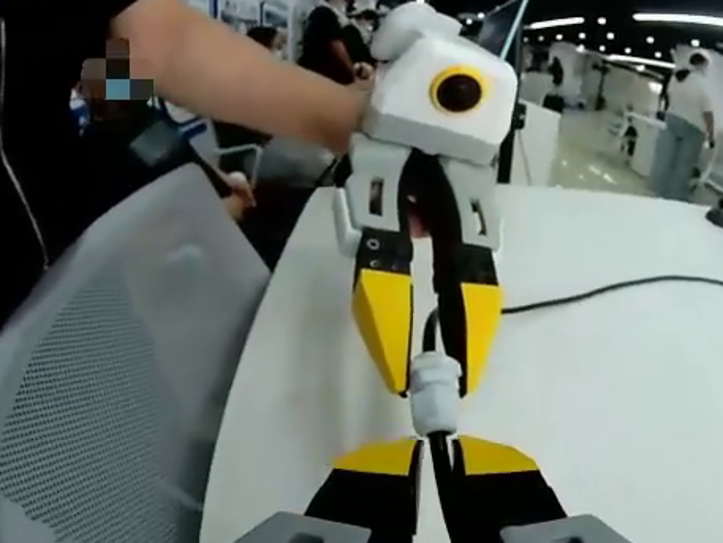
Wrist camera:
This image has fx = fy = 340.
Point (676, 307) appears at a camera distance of 27.4 centimeters.
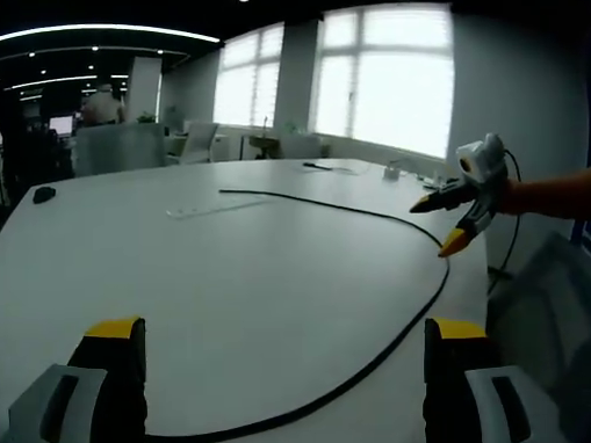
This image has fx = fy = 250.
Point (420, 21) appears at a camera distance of 173.7 centimeters.
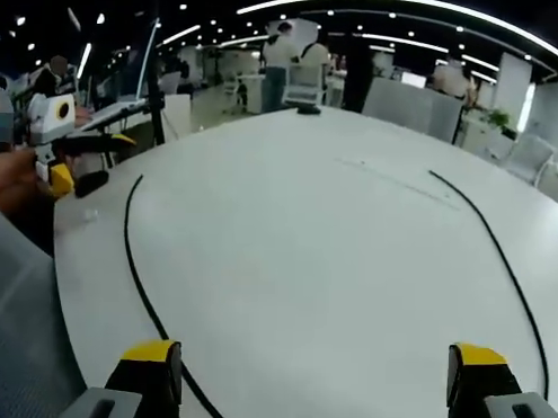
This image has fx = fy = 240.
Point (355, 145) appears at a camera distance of 61.2 centimeters.
